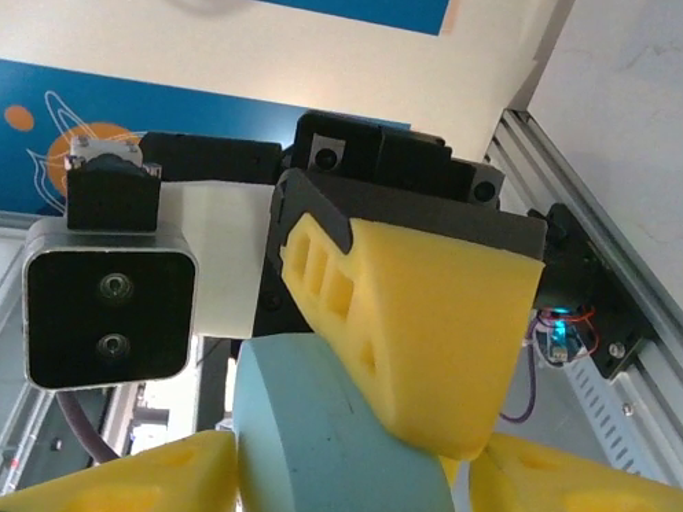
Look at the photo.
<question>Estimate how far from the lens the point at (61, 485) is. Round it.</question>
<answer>7 centimeters</answer>
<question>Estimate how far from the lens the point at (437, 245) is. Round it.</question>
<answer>9 centimeters</answer>
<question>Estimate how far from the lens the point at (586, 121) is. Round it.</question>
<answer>57 centimeters</answer>
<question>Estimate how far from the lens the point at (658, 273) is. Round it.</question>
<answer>45 centimeters</answer>
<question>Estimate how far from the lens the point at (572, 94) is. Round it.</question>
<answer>60 centimeters</answer>
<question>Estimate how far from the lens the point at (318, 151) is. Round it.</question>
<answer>15 centimeters</answer>
